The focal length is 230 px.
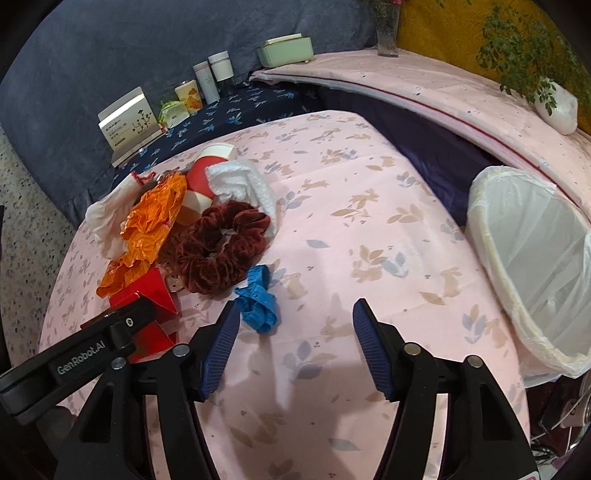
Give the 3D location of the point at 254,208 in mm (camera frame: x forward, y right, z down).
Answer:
(203, -38, -37)

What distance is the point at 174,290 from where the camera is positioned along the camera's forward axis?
0.625 feet

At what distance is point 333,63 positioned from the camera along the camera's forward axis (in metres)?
0.58

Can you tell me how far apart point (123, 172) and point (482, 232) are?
2.677ft

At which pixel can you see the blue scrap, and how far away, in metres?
(256,299), 0.147 metres

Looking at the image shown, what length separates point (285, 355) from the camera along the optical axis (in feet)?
0.47

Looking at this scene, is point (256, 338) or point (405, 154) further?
point (405, 154)

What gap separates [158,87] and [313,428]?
1039mm

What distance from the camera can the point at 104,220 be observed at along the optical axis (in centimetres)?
17.1

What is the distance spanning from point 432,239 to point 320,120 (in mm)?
288

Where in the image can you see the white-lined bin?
[532,258]

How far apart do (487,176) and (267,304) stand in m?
0.26

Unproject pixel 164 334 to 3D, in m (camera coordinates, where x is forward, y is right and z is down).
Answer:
(0.145, -0.101, 0.066)

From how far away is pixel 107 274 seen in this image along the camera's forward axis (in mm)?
206

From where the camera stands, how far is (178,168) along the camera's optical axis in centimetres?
34.1

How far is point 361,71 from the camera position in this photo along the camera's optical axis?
0.40 meters

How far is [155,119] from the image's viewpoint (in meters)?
0.66

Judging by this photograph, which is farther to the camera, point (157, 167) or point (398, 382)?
point (157, 167)

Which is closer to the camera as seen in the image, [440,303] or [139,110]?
[440,303]
